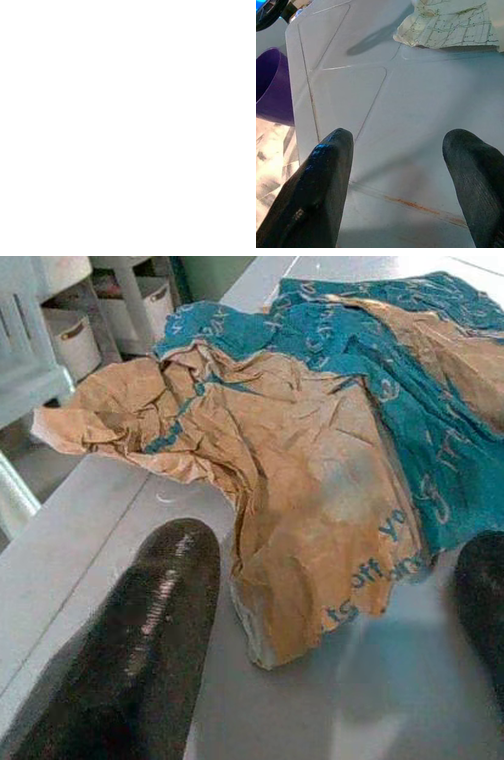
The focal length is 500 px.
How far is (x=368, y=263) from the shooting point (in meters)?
0.277

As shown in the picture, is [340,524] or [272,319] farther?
[272,319]

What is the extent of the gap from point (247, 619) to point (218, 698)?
0.015m

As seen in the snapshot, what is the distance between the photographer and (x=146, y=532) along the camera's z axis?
12.5cm

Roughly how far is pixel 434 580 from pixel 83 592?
0.077 m

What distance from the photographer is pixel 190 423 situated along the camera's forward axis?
5.29 inches

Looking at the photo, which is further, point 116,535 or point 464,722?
point 116,535

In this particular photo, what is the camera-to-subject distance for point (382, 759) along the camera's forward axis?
0.081 m

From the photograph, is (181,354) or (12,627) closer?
(12,627)

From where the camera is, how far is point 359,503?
9.9 centimetres

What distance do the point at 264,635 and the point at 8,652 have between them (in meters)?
0.068

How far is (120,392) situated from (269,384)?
5.0 centimetres

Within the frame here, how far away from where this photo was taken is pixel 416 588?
10.1cm

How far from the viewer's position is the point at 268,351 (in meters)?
0.138

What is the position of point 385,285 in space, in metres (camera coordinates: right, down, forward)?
(0.052, -0.088, 0.190)

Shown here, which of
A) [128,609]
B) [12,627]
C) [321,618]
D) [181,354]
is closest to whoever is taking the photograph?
[128,609]

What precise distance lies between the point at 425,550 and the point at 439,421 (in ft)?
0.103

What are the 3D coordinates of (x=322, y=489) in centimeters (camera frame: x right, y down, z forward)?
(1.5, -0.4, 10.2)

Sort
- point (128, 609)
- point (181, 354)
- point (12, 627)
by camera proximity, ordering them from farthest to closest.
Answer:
point (181, 354)
point (12, 627)
point (128, 609)

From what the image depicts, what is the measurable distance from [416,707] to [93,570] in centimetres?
7.6

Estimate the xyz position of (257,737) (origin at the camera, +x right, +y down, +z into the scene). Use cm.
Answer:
(0.1, 4.0, 8.7)

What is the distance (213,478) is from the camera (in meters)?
0.118

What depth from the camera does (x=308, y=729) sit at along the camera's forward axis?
0.284 feet
